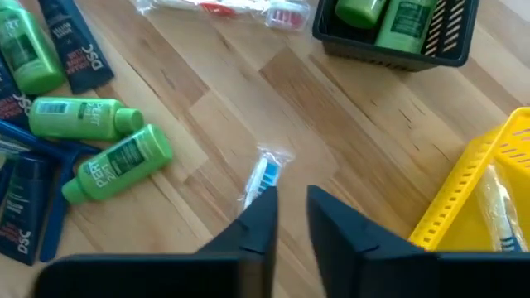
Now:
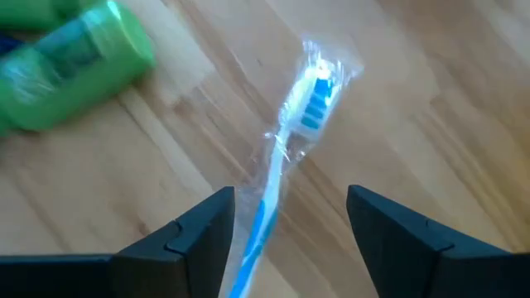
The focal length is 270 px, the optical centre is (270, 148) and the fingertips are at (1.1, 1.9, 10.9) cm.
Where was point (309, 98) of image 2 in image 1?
[262, 176]
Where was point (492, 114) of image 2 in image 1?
[368, 180]
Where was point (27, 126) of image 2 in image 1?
[97, 197]
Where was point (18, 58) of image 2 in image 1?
[96, 161]
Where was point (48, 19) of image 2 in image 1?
[113, 137]
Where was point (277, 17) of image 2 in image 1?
[244, 129]
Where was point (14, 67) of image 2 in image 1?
[94, 166]
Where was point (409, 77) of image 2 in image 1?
[321, 161]
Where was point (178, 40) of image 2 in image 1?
[186, 142]
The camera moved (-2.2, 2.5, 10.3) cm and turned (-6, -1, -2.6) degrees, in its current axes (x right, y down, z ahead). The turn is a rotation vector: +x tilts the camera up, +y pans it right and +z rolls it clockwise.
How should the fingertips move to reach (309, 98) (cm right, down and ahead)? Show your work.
Match in image 1: (262, 176)
Lens distortion: small
Without the rotation = (262, 176) rotated by (6, 1, 2.6) degrees = (266, 147)
Parallax in y = 147 - 98 = 49 px
Pixels from centre = 147 - 148 = -1 px
Depth = (focal length * move down - pixels from centre * move ahead) / parallax = (270 * 2.5 - (-1) * 10.3) / 49 = (675 - (-10.3)) / 49 = 685.3 / 49 = 14.0 cm
Right of the camera = (x - centre x) * depth / focal length = (309 - 270) * 14.0 / 270 = 2.0 cm
Down from the camera = (y - centre y) * depth / focal length = (98 - 148) * 14.0 / 270 = -2.6 cm
From the fingertips = (right, down, depth) - fingertips = (2.0, -2.6, 14.0) - (1.1, 1.9, 10.9) = (0.9, -4.5, 3.1) cm
If I closed now, would that point be between the fingertips? no
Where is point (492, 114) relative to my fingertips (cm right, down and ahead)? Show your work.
Match in image 1: (368, 180)
Lens distortion: small
Without the rotation = (368, 180) rotated by (6, 1, 2.6) degrees = (372, 156)
Parallax in x = 372 - 492 = -120 px
Pixels from centre = 372 - 270 = 102 px
Depth = (focal length * move right - pixels from centre * move ahead) / parallax = (270 * (-2.2) - 102 * 10.3) / (-120) = (-594 - 1050.6) / (-120) = -1644.6 / (-120) = 13.7 cm
Right of the camera = (x - centre x) * depth / focal length = (492 - 270) * 13.7 / 270 = 11.3 cm
Down from the camera = (y - centre y) * depth / focal length = (114 - 148) * 13.7 / 270 = -1.7 cm
From the fingertips = (right, down, depth) - fingertips = (11.3, -1.7, 13.7) - (1.1, 1.9, 10.9) = (10.2, -3.6, 2.8) cm
If I closed now, would that point be between the fingertips? no
